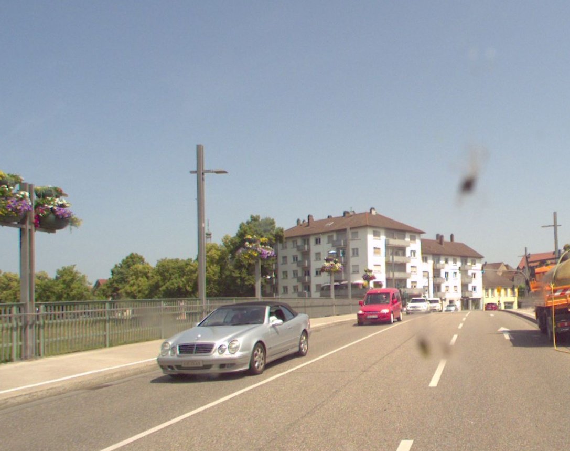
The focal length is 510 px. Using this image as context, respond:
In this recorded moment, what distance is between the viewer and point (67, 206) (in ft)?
47.6

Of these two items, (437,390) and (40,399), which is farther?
(40,399)

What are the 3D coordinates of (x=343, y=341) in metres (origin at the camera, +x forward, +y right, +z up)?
(15.74, 1.82, -3.53)

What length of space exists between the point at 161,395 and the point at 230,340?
1.81 m

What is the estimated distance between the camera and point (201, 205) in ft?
69.0

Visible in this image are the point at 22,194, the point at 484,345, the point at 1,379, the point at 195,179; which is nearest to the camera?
the point at 1,379

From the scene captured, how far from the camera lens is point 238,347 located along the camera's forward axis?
393 inches

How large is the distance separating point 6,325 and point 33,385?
3.74m

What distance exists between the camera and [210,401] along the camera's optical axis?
25.0 feet

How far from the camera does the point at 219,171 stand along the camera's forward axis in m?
20.9

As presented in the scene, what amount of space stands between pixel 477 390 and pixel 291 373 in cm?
391

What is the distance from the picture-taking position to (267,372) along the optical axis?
32.7 feet

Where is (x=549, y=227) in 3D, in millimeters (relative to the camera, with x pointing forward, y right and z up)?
(33315, 18761, 142)

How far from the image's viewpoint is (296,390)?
7832mm

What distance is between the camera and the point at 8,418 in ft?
25.8

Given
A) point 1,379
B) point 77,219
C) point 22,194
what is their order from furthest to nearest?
point 77,219
point 22,194
point 1,379

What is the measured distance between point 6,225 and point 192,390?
22.5 feet

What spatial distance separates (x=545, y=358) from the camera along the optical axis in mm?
9301

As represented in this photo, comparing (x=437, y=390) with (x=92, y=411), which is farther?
(x=92, y=411)

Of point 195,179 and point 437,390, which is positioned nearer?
point 437,390

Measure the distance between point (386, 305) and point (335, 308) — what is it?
13.0m

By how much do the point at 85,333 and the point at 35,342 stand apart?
1503mm

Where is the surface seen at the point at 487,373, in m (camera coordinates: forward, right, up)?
(8.07, 3.44, -2.51)
